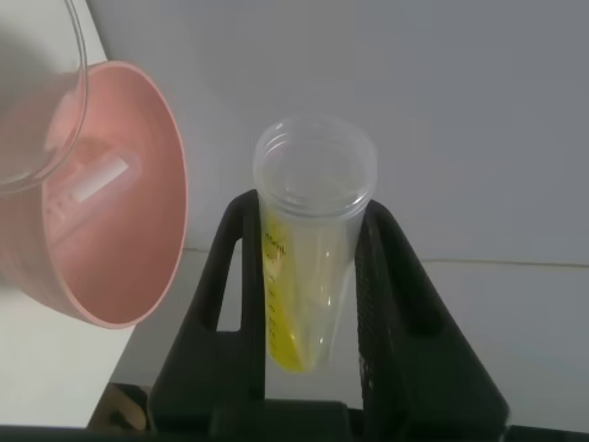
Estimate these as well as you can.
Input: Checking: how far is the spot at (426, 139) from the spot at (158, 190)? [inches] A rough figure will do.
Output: 9 inches
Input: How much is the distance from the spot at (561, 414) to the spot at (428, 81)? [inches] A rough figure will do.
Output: 21 inches
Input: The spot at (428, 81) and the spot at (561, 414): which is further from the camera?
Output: The spot at (561, 414)
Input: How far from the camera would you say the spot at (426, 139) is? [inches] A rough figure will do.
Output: 13 inches
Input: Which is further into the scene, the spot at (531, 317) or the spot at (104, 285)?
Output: The spot at (531, 317)
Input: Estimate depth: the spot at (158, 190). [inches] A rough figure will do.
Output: 11 inches
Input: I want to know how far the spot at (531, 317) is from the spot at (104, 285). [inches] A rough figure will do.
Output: 17 inches
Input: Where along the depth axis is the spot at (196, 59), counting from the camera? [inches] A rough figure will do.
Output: 12 inches
